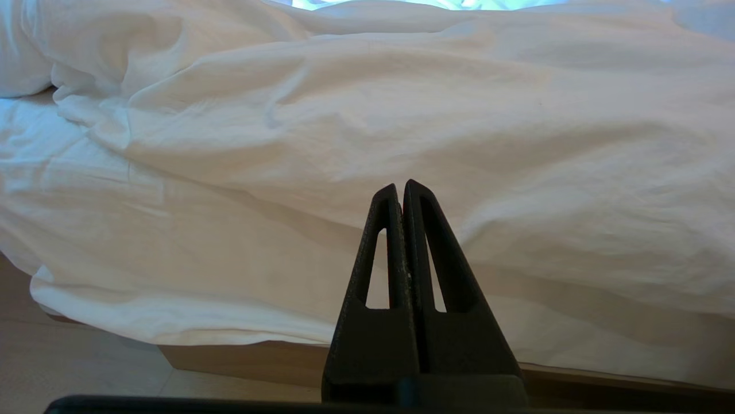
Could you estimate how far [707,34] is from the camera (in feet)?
1.259

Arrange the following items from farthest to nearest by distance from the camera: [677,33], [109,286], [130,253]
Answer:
[109,286], [130,253], [677,33]

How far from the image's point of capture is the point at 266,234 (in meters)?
0.429

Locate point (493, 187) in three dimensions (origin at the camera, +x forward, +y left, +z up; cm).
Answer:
(30.2, -10.0, 1.9)

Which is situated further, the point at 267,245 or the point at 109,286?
the point at 109,286

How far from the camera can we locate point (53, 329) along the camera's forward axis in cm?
90.4

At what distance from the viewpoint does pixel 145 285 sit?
52.8 cm

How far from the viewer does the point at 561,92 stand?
1.057 feet

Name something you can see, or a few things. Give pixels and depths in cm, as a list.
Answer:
- bed (247, 359): 68.1 cm

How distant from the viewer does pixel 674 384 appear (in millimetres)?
430

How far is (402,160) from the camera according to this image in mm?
303

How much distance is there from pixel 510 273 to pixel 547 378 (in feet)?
0.585

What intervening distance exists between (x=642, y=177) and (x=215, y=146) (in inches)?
14.06

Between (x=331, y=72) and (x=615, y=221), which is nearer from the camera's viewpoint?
(x=615, y=221)

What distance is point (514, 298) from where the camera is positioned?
40.0 cm

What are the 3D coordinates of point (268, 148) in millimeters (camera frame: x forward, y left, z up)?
(338, 90, 57)

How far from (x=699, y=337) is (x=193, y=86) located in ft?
1.858

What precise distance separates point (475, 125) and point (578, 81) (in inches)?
4.27
